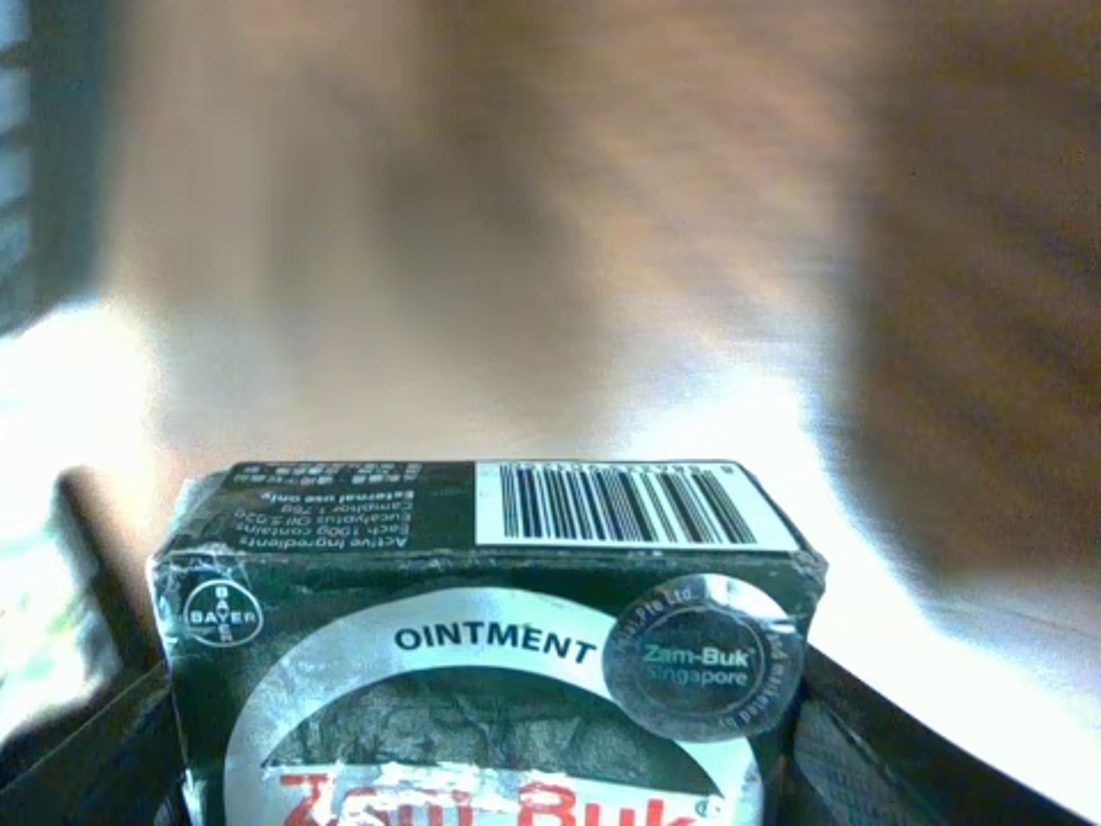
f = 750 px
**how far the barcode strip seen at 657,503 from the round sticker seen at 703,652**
0.6 in.

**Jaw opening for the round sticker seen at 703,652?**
0.7 in.

